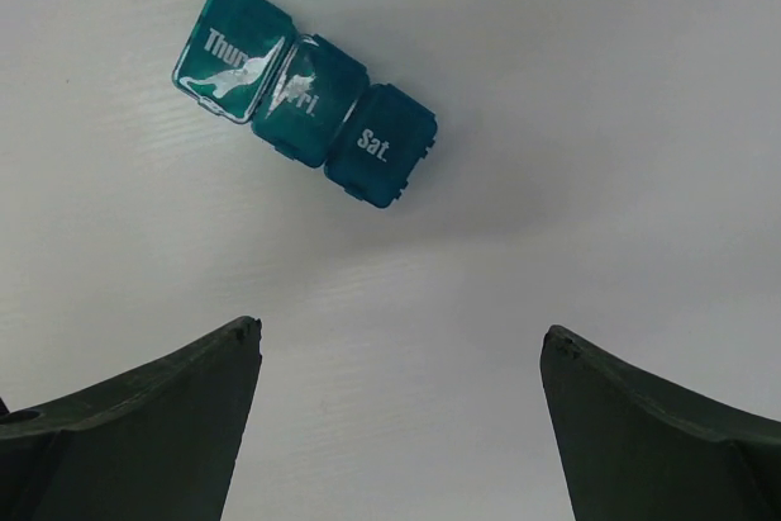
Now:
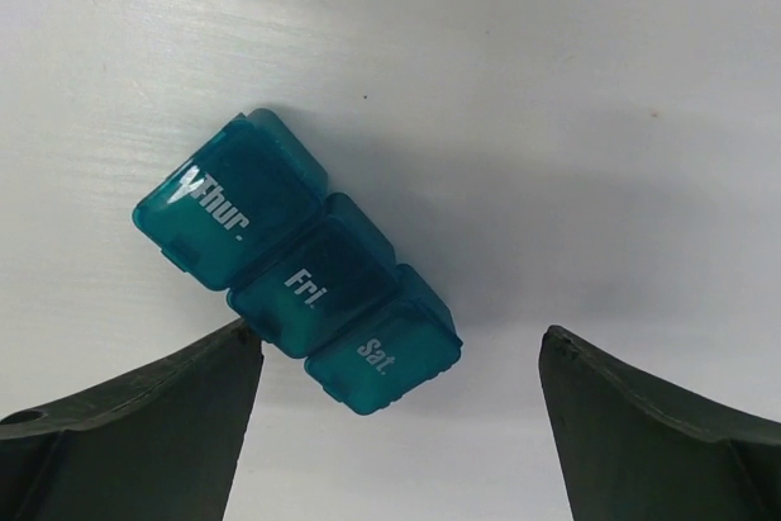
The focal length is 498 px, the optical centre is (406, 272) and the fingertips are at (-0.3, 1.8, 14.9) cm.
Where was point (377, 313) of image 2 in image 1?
[362, 107]
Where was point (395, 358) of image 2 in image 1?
[389, 142]
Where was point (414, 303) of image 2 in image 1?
[386, 88]
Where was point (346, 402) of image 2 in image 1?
[365, 198]
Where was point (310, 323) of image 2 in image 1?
[318, 130]
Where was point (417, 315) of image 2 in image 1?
[392, 97]
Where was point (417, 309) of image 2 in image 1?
[390, 93]
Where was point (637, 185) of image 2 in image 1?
out of view
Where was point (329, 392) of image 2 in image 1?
[350, 192]
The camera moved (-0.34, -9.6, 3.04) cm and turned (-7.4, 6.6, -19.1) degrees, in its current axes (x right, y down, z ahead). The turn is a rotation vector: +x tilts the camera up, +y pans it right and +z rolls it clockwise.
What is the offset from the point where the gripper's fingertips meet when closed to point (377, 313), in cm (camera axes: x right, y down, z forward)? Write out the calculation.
Same point in image 1: (362, 107)
Lens distortion: small
Without the rotation = (362, 107) rotated by (7.4, -6.6, 19.1) degrees = (372, 15)
Parallax in y = 15 - 313 = -298 px
Pixels from centre = 15 - 272 = -257 px
Depth = (focal length × move down - pixels from centre × move ahead) / parallax = (498 × (-9.6) - (-257) × 3.04) / (-298) = (-4780.8 - (-781.28)) / (-298) = -3999.52 / (-298) = 13.4 cm
Right of the camera = (x - centre x) × depth / focal length = (377 - 406) × 13.4 / 498 = -0.8 cm
Down from the camera = (y - centre y) × depth / focal length = (313 - 272) × 13.4 / 498 = 1.1 cm
Offset = (right, down, depth) - fingertips = (-0.8, 1.1, 13.4) - (-0.3, 1.8, 14.9) = (-0.5, -0.7, -1.5) cm
Between the fingers? maybe
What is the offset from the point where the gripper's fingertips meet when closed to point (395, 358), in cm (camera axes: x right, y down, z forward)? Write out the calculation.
Same point in image 1: (389, 142)
Lens distortion: small
Without the rotation = (389, 142) rotated by (7.4, -6.6, 19.1) degrees = (387, 63)
Parallax in y = 63 - 358 = -295 px
Pixels from centre = 63 - 272 = -209 px
Depth = (focal length × move down - pixels from centre × move ahead) / parallax = (498 × (-9.6) - (-209) × 3.04) / (-295) = (-4780.8 - (-635.36)) / (-295) = -4145.44 / (-295) = 14.1 cm
Right of the camera = (x - centre x) × depth / focal length = (395 - 406) × 14.1 / 498 = -0.3 cm
Down from the camera = (y - centre y) × depth / focal length = (358 - 272) × 14.1 / 498 = 2.4 cm
Offset = (right, down, depth) - fingertips = (-0.3, 2.4, 14.1) - (-0.3, 1.8, 14.9) = (0.0, 0.6, -0.8) cm
Between the fingers? yes
